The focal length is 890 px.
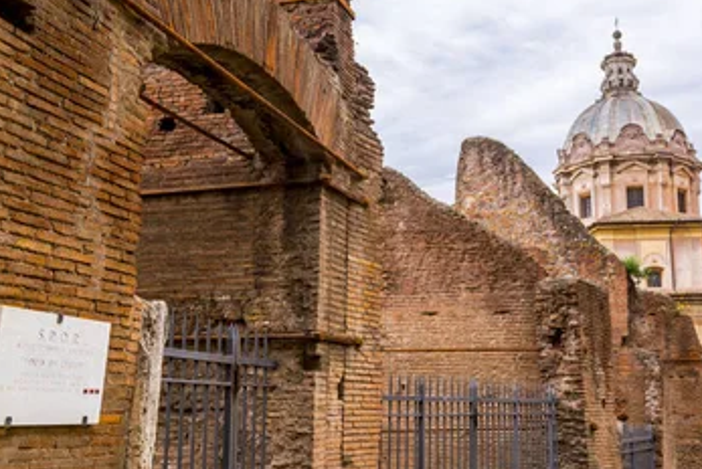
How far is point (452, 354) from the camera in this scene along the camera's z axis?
43.6ft

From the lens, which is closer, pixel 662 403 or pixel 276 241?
pixel 276 241

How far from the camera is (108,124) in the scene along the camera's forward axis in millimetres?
4457

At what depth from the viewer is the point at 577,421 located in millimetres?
11162

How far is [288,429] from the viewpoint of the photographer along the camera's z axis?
6.82 meters

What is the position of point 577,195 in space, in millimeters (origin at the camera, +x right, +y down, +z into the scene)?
(12500, -2178, 48394)

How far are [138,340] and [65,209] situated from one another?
0.85 metres

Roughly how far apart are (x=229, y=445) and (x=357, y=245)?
2246mm

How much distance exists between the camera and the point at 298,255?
709cm

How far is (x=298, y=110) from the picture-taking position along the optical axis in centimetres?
669

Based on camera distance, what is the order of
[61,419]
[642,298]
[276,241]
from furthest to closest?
[642,298]
[276,241]
[61,419]

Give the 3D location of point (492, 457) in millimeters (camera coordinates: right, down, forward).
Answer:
(1630, 2571, 10150)

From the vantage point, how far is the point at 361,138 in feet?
25.4

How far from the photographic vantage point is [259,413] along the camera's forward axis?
272 inches

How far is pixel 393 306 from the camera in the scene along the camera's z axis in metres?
13.8

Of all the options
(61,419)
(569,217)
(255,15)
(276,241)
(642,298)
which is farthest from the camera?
(642,298)

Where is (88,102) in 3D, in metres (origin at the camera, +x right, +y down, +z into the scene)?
(-1.26, -0.64, 4.33)

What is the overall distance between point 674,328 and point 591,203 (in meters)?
29.6

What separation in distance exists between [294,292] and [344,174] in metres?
1.10

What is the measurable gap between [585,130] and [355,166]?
1779 inches

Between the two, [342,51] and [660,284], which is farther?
[660,284]

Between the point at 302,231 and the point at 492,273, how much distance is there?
6.45 m

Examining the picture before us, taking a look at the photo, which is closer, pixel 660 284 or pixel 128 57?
pixel 128 57
